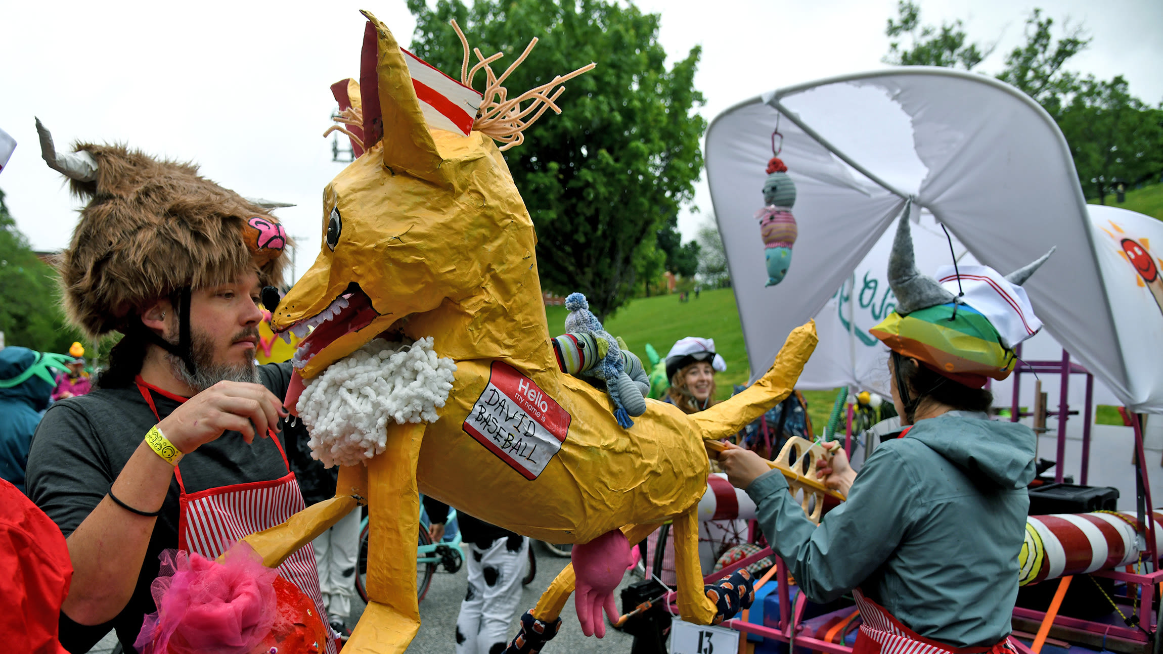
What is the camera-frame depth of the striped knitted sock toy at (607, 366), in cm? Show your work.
Opposite edges: (564, 322), (642, 414)
Physical span parallel to the image plane ~ 30.4 cm
Apparent span = sqrt((642 - 564)**2 + (414 - 322)**2) = 121 px
Focal length ~ 620 px
Depth = focal length * physical span / apparent span = 620 * 30.4 / 121 = 155.8 cm
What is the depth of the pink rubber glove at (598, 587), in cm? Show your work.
Opposite edges: (593, 539), (602, 637)
Physical span parallel to the image plane ~ 25.6 cm
Apparent span = sqrt((602 - 593)**2 + (637 - 539)**2) = 98 px
Depth = focal length * physical span / apparent span = 620 * 25.6 / 98 = 162.0 cm
